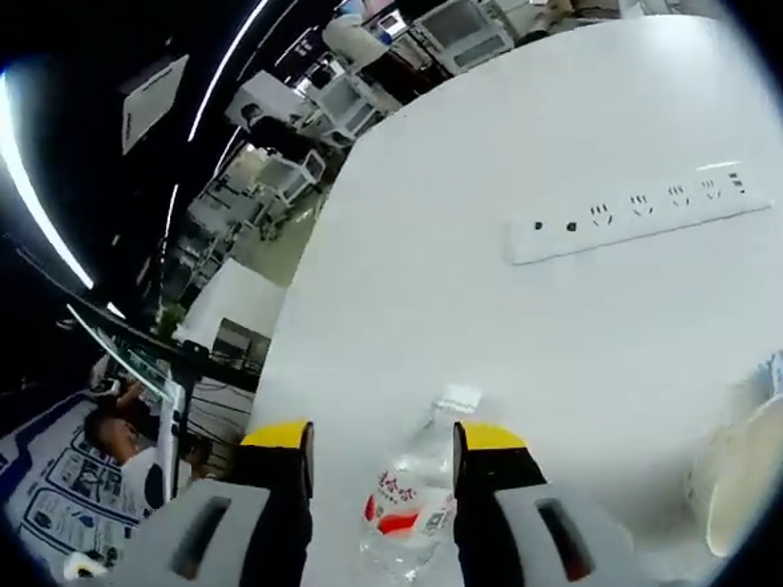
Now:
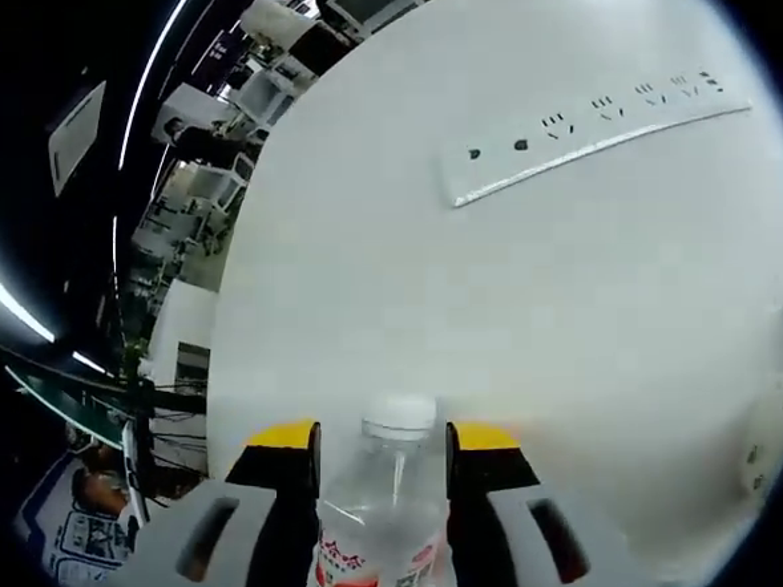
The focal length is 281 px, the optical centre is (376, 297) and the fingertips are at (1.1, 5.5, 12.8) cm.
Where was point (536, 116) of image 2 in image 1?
[587, 203]
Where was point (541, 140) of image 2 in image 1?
[587, 225]
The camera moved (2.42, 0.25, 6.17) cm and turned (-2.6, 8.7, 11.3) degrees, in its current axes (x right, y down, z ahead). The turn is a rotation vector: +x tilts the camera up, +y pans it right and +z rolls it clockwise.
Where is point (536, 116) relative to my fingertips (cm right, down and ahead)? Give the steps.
Same point in image 1: (587, 203)
Lens distortion: too large to triangulate
Depth: about 14.1 cm
Right of the camera: about 11.1 cm
Down from the camera: about -12.6 cm
From the fingertips = (right, down, depth) - fingertips = (11.1, -12.6, 14.1) - (1.1, 5.5, 12.8) = (10.0, -18.1, 1.3) cm
Between the fingers? no
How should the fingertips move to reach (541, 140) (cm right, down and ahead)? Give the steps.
Same point in image 1: (587, 225)
Lens distortion: too large to triangulate
Depth: about 13.6 cm
Right of the camera: about 10.6 cm
Down from the camera: about -10.1 cm
From the fingertips = (right, down, depth) - fingertips = (10.6, -10.1, 13.6) - (1.1, 5.5, 12.8) = (9.5, -15.6, 0.8) cm
Between the fingers? no
